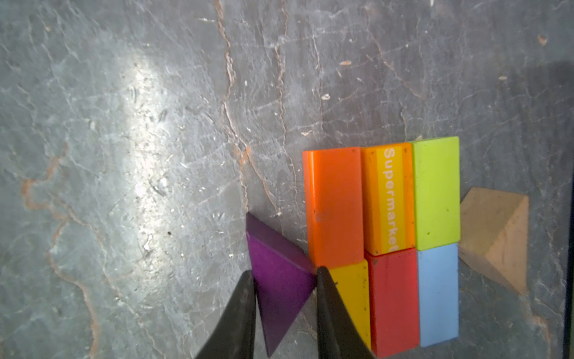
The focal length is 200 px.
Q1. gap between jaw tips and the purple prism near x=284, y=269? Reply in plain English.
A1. The gap between the jaw tips and the purple prism near x=284, y=269 is about 0.5 in.

